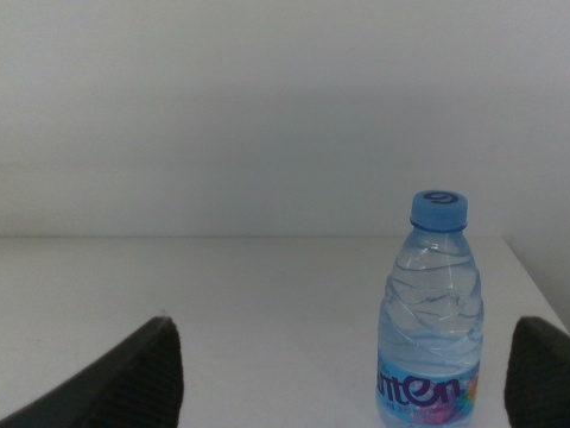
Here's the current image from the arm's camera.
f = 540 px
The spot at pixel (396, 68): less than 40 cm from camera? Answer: no
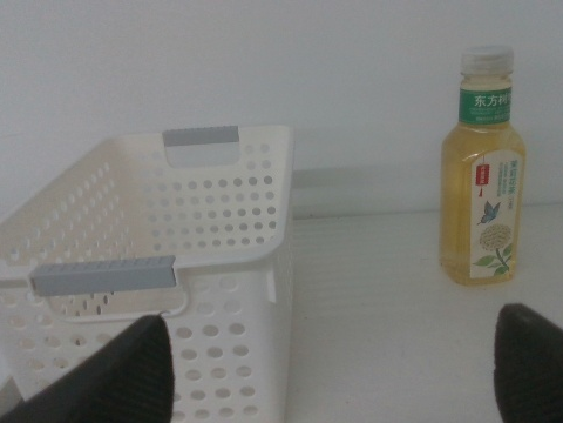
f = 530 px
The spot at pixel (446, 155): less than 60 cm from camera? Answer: yes
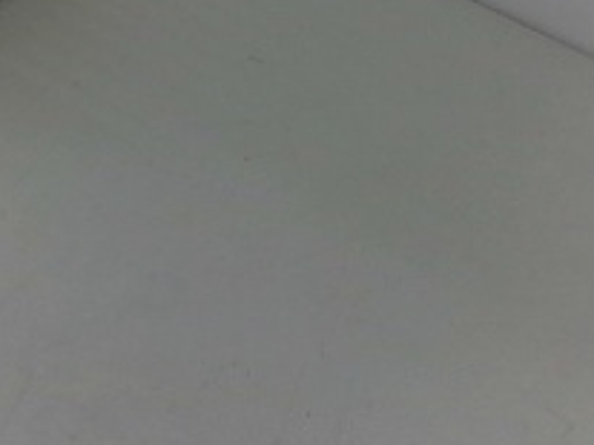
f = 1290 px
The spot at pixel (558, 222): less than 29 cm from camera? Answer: no
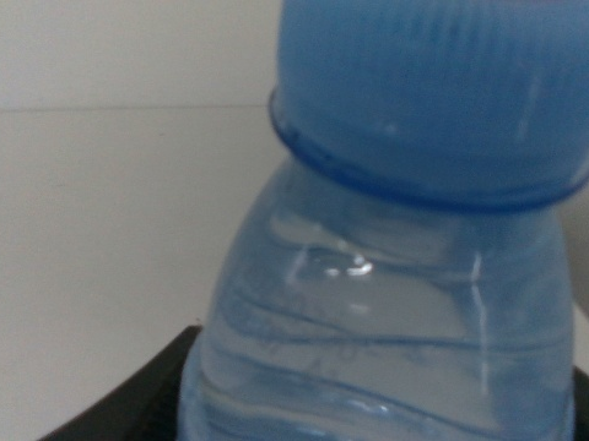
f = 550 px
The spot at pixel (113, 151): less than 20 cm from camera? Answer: no
